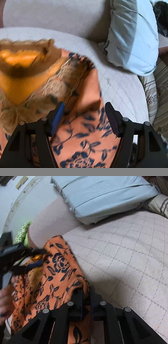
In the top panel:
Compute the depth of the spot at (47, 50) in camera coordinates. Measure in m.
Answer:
0.135 m
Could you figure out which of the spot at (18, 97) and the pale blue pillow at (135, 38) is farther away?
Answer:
the pale blue pillow at (135, 38)
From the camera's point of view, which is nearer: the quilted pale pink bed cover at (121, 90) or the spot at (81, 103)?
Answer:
the spot at (81, 103)
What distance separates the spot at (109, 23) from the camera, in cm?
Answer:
22.7 cm
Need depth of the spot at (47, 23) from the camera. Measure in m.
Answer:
0.203 m
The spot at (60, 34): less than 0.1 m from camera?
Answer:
no
